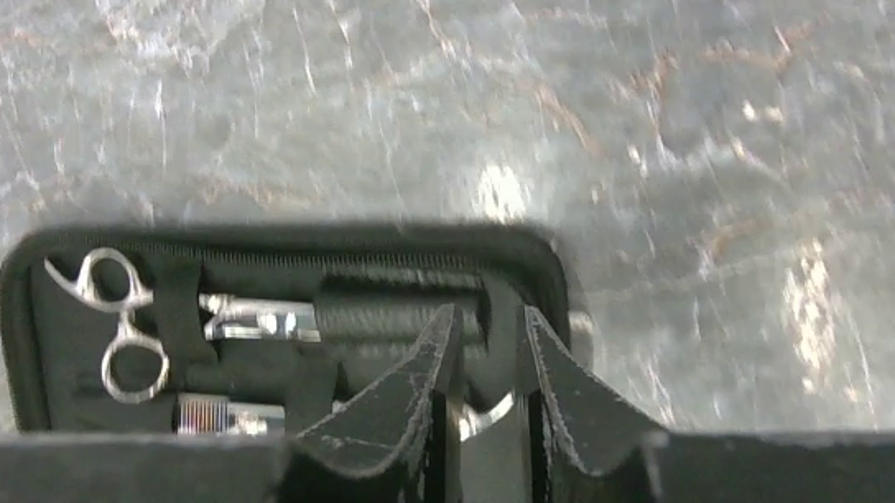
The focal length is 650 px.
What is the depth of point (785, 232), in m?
0.168
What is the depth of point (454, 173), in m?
0.194
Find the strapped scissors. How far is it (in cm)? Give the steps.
Position in the image: (83, 288)
Edges: (86, 255), (156, 395)
Size in the image = √((156 - 86)² + (395 - 255)²) = 157 px
True size ≈ 5.6 cm
Distance from the camera = focal length × true size / size in the image = 650 × 5.6 / 157 = 23.2 cm
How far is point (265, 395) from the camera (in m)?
0.219
